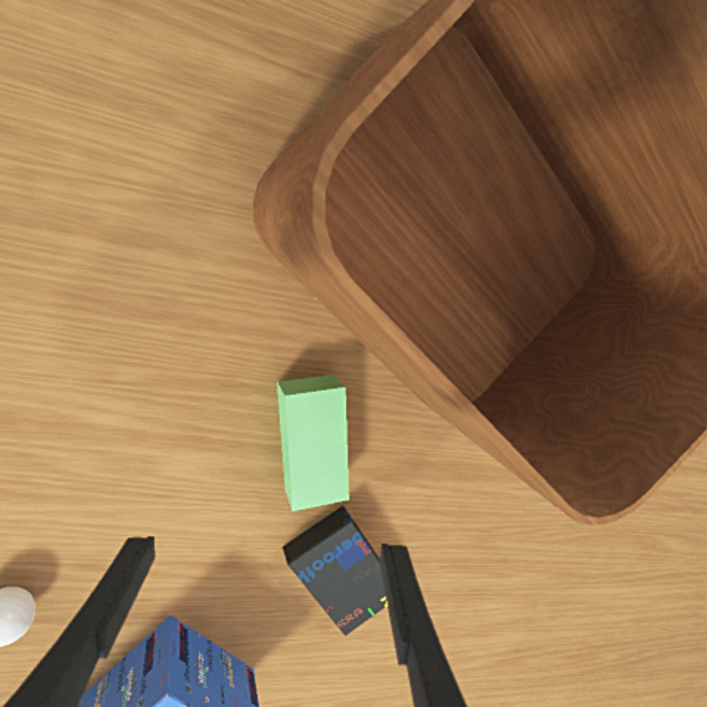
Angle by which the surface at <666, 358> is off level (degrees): 90 degrees
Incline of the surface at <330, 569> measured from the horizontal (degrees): 0 degrees
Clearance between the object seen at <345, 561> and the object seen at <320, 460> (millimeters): 18 millimeters
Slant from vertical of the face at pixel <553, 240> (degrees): 90 degrees
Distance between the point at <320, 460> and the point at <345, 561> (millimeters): 75 millimeters
